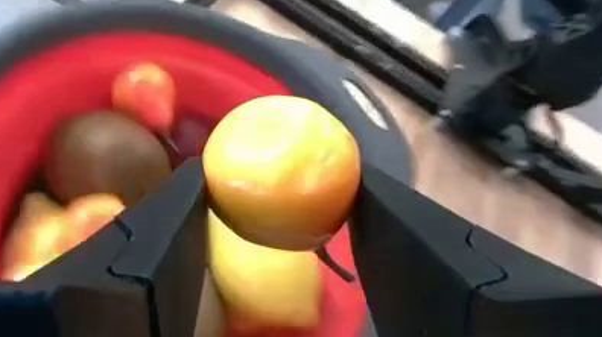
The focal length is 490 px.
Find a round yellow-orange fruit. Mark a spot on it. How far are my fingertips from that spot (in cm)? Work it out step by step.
Where the fingertips would meet: at (281, 191), depth: about 11.0 cm
Round yellow-orange fruit: at (281, 155), depth: about 8.8 cm
Ahead = object depth - fingertip depth = 8.8 - 11.0 = -2.2 cm
Right of the fingertips: about -0.2 cm
Down from the fingertips: about -1.0 cm
Distance = sqrt(ahead^2 + right^2 + down^2) = sqrt((-2.2)^2 + (-0.2)^2 + (-1.0)^2) = 2.4 cm
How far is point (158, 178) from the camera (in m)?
0.207
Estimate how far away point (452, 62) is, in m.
0.683
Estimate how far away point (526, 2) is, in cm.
192.6
